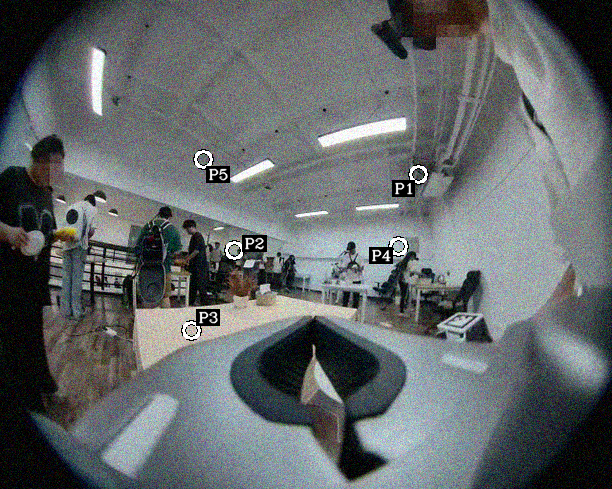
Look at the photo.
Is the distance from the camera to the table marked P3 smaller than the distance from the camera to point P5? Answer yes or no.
Yes

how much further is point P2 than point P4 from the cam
Roughly 0.73 meters

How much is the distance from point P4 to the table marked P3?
Roughly 5.59 meters

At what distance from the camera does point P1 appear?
Roughly 2.34 meters

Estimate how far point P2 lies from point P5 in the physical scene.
Roughly 3.47 meters

